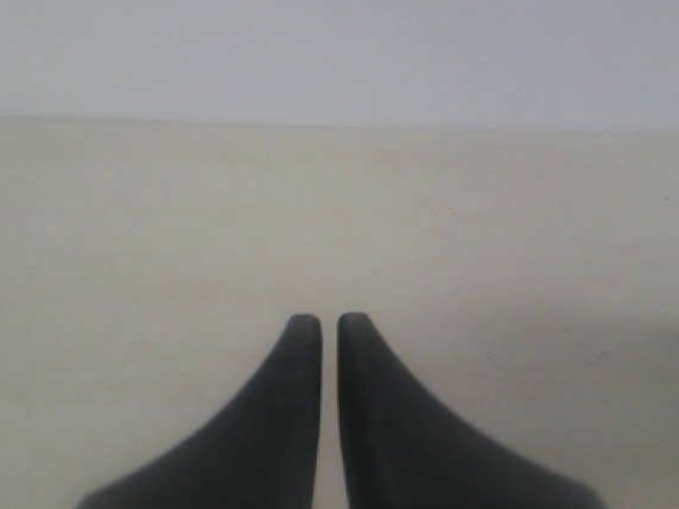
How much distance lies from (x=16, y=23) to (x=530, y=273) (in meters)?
0.567

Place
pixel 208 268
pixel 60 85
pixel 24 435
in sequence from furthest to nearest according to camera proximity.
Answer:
pixel 60 85
pixel 208 268
pixel 24 435

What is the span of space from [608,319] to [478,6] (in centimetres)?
35.7

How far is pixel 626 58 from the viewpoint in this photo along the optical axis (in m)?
0.646

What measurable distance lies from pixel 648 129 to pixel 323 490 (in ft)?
1.976

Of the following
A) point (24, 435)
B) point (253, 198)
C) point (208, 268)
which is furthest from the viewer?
point (253, 198)

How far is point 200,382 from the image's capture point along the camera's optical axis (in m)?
0.362

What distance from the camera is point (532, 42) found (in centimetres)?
63.3

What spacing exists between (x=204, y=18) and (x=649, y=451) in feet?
1.786

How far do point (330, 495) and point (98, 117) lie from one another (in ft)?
1.748

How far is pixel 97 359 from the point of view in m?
0.373

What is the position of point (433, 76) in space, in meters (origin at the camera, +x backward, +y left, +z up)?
(-0.654, -0.105, 0.200)

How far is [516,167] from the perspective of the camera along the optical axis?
0.622 m

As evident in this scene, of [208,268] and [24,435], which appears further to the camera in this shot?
[208,268]

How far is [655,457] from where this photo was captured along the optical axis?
13.12 inches

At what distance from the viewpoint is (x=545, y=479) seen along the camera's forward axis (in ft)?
0.198

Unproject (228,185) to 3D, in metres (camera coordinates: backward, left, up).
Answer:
(-0.561, 0.106, 0.066)

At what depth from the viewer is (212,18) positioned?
0.608m

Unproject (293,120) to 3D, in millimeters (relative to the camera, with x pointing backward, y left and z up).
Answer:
(-682, 54, 157)

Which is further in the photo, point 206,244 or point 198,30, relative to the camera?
point 198,30

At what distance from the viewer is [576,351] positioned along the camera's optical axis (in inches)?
15.70

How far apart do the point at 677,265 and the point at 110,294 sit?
0.440m

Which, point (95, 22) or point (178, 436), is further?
point (95, 22)
